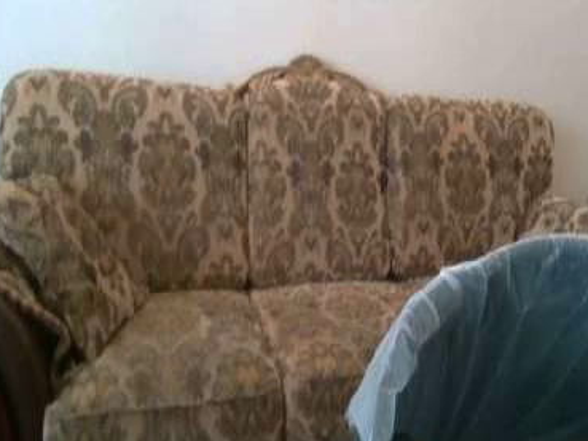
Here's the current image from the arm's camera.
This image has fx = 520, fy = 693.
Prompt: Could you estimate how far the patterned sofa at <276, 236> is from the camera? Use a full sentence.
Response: The camera is separated from the patterned sofa at <276, 236> by 1.83 m.

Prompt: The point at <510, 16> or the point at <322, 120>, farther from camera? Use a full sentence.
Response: Between the point at <510, 16> and the point at <322, 120>, the greater distance from the camera belongs to the point at <510, 16>.

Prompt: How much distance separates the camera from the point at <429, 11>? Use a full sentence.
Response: The point at <429, 11> is at a depth of 2.23 m.

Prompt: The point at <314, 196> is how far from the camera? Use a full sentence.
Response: Looking through the camera, the point at <314, 196> is about 1.86 m away.

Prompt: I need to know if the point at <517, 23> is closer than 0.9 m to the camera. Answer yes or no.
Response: No

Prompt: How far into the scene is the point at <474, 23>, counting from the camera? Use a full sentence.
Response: The distance between the lens and the point at <474, 23> is 2.29 m.

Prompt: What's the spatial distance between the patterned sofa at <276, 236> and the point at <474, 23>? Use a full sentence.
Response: Taking depth into account, the patterned sofa at <276, 236> and the point at <474, 23> are 1.20 m apart.

